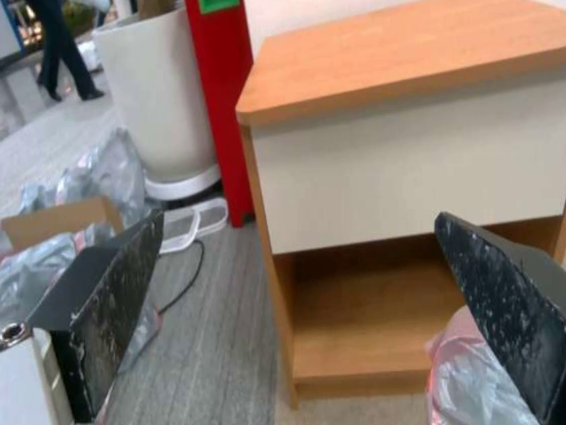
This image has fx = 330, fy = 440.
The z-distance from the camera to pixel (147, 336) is 0.752 m.
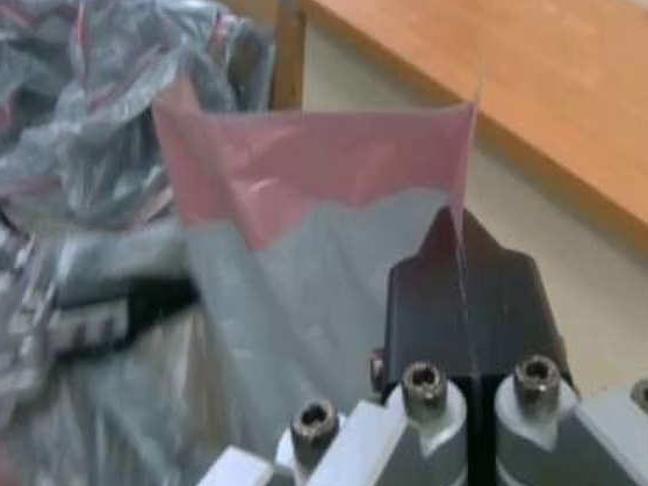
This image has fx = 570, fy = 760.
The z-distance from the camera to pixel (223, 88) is 0.960 m.
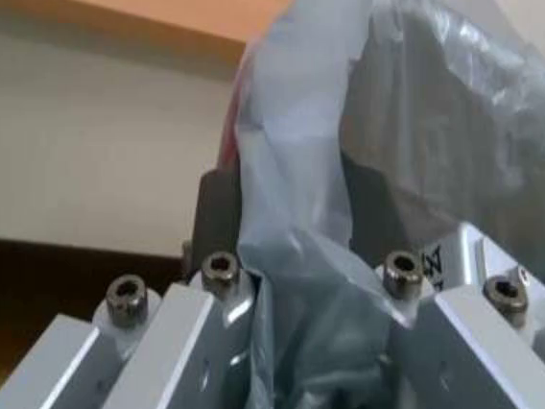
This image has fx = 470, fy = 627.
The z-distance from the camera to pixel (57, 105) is 0.327 m.
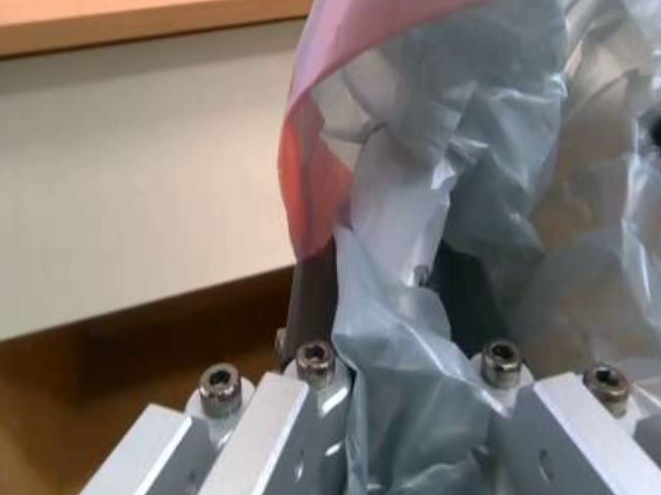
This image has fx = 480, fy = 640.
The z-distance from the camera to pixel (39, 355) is 0.499 m.
